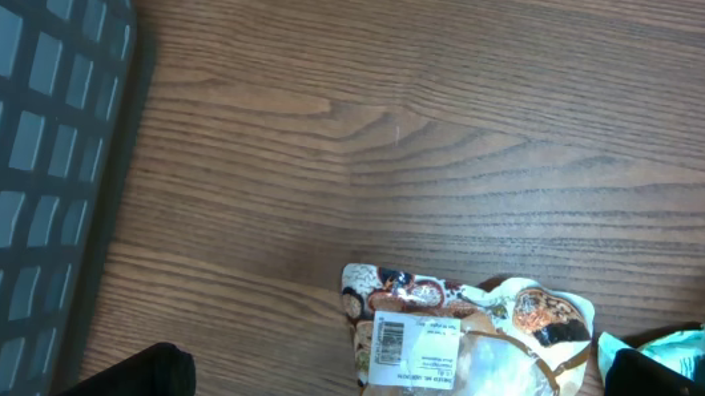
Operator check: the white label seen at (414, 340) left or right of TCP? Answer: Right, that's it.
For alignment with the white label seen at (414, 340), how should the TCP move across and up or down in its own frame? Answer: Shift 0.5 in right and 3.8 in down.
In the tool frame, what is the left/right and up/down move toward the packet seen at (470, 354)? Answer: It's 1.7 in right and 4.3 in down.
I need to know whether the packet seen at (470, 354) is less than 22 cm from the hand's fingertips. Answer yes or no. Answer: yes
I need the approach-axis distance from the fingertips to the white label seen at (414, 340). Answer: 4.5 in ahead.
